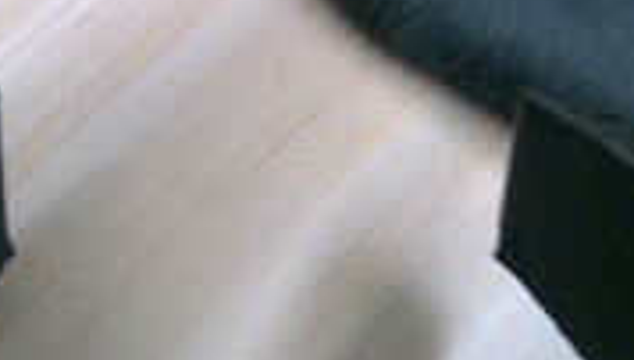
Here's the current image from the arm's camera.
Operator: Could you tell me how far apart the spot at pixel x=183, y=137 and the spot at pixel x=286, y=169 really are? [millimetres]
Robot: Roughly 17 millimetres.
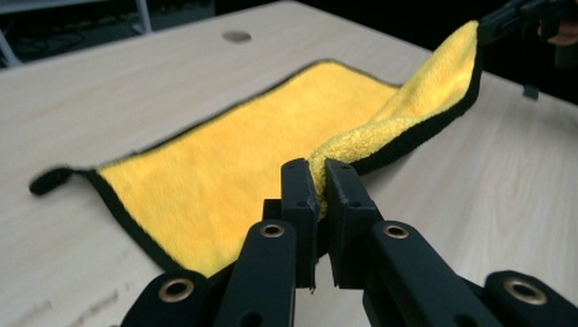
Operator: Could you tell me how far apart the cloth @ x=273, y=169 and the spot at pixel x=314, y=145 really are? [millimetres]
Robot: Roughly 58 millimetres.
